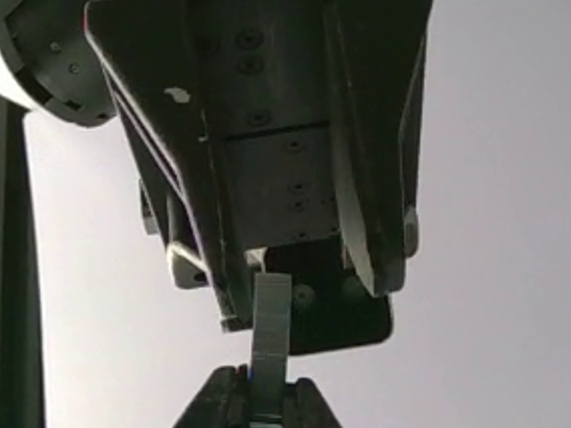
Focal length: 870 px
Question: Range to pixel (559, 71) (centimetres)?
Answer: 75.8 cm

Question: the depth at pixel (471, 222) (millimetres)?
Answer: 749 mm

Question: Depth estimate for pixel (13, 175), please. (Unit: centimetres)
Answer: 378.9 cm

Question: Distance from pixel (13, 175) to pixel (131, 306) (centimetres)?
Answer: 305.1 cm

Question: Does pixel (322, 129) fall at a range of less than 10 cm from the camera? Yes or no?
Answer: no

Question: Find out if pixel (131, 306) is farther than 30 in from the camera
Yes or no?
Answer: yes

